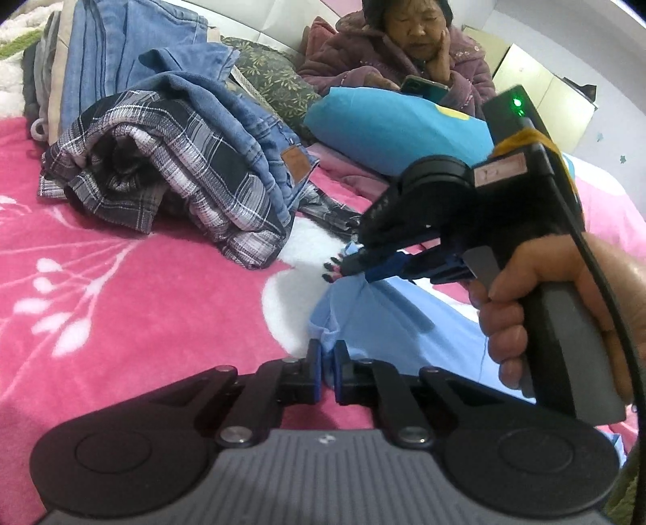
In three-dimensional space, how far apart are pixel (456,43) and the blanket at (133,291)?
A straight line from pixel (456,43) to the blanket at (133,291) would be 79.5 centimeters long.

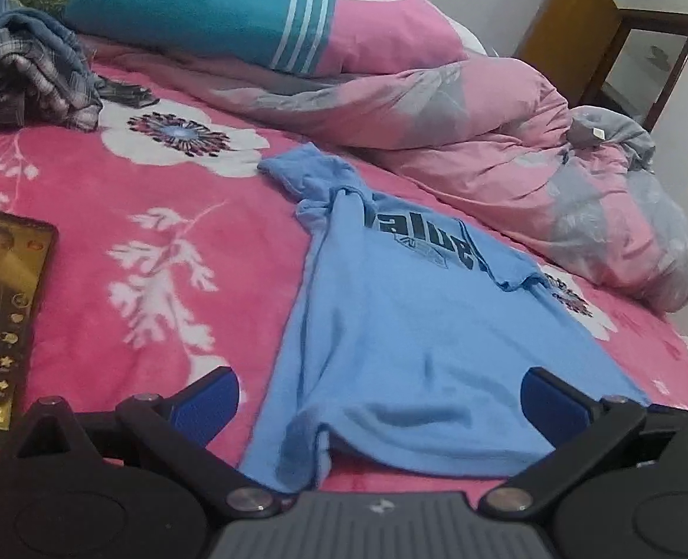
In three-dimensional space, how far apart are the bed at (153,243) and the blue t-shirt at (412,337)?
A straight line from the bed at (153,243) to the blue t-shirt at (412,337) would be 19.2 centimeters long.

